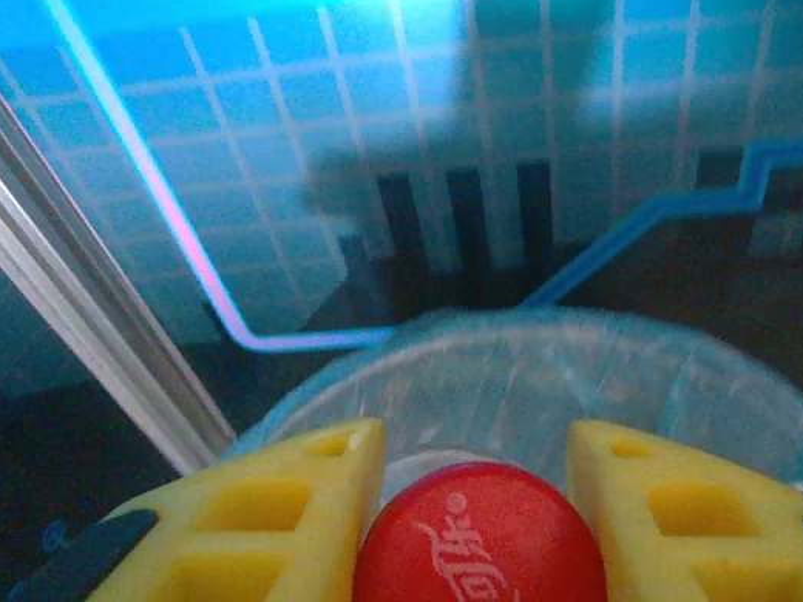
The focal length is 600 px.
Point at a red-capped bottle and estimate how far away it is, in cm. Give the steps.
Location: (481, 542)
Opposite edges: (369, 531), (589, 531)
Size in pixels = 589 − 369 = 220 px
Physical size ≈ 2.7 cm
Distance from the camera = focal length × physical size ÷ size in pixels = 600 × 2.7 ÷ 220 = 7.4 cm
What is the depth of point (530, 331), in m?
0.273
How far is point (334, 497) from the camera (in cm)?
6.6
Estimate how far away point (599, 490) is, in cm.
7.1
